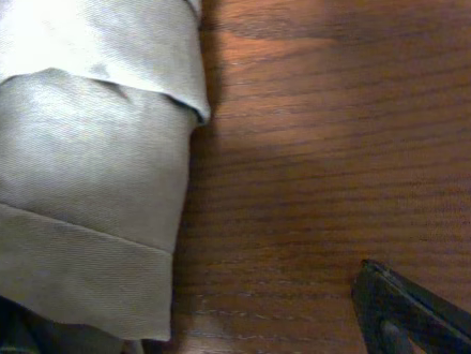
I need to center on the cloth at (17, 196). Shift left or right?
left
